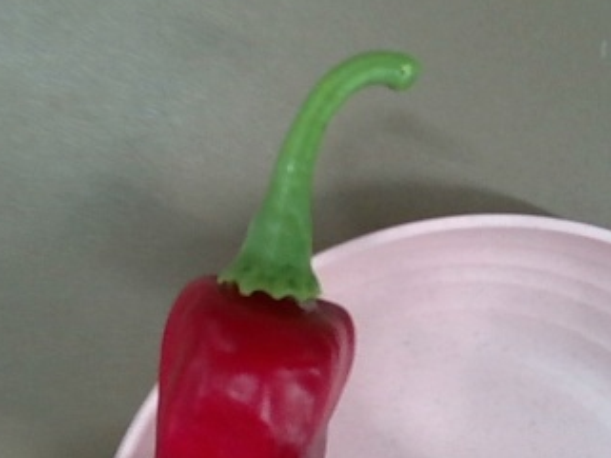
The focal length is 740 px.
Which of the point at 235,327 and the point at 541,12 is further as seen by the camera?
the point at 541,12

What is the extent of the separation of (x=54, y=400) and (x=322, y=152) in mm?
100

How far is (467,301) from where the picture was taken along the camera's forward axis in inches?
7.60

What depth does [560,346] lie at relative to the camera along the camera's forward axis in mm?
197

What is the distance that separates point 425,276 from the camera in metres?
0.188

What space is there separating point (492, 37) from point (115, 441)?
15.0 centimetres

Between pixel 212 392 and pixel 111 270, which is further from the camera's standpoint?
pixel 111 270

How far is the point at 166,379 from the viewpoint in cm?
12.0

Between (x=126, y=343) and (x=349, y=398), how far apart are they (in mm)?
62

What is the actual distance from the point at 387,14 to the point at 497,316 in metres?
0.085

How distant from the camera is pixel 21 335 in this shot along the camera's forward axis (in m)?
0.198

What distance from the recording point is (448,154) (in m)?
0.200

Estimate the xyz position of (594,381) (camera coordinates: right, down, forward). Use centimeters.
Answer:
(7.8, 4.1, 19.9)

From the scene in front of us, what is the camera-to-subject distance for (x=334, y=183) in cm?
19.9

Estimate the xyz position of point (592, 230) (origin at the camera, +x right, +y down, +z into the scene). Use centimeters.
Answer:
(6.6, 0.1, 17.3)

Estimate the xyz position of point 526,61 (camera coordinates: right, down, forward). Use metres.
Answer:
(0.059, -0.044, 0.200)

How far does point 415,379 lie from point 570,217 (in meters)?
0.061

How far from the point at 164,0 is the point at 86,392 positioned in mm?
107

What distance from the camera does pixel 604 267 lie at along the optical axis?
0.596 feet

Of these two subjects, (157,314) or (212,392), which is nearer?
(212,392)

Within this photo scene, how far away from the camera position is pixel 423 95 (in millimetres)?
199
